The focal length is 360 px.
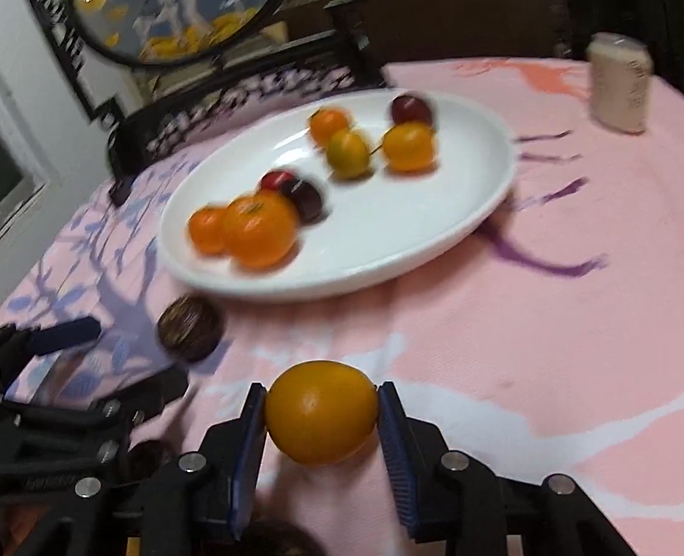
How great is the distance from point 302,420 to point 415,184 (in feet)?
0.62

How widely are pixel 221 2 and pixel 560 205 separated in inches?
16.95

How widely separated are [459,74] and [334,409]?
0.48m

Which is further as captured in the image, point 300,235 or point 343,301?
point 300,235

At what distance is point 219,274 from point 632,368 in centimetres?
23.1

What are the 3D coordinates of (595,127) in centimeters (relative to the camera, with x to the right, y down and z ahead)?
(24.2, -14.7, 26.3)

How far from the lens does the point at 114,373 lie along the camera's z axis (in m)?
0.20

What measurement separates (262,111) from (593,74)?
0.41 m

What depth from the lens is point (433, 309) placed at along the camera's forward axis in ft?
0.56

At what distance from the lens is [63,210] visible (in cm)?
102.8

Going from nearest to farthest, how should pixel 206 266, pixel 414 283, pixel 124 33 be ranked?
1. pixel 414 283
2. pixel 206 266
3. pixel 124 33

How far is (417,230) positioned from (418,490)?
6.34 inches

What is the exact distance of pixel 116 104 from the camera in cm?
39.5

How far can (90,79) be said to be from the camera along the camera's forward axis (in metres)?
1.00

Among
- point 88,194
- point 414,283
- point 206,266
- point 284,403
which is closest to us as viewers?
point 284,403

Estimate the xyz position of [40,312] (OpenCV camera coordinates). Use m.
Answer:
(-0.327, 0.031, 0.293)

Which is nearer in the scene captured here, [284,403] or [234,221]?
[284,403]

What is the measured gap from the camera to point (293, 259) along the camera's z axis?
217 millimetres

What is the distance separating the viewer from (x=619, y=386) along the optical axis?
0.12m

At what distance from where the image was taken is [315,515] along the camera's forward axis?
11.7cm

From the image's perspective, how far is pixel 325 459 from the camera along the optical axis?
0.10 meters

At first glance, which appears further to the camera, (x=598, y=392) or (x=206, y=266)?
(x=206, y=266)

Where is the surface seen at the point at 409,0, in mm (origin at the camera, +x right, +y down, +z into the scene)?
(209, -822, 833)
